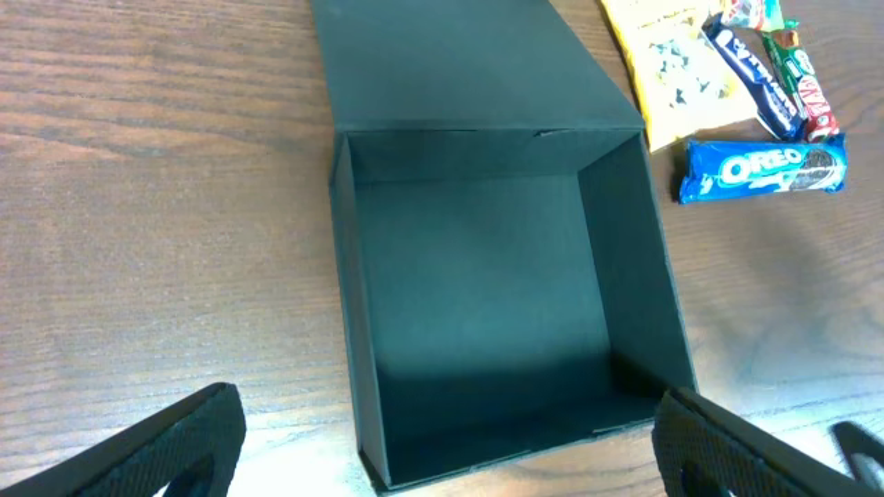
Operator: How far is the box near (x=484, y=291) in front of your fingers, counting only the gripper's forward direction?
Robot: 208 mm or so.
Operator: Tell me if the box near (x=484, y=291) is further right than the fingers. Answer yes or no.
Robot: yes
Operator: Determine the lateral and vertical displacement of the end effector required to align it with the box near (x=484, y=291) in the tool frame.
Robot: It's 28 mm to the right and 99 mm down in the gripper's frame.
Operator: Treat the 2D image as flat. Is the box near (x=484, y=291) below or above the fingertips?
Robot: In the 2D image, the box near (x=484, y=291) is above the fingertips.
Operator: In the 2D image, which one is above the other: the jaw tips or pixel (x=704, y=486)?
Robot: In the 2D image, the jaw tips are above pixel (x=704, y=486).
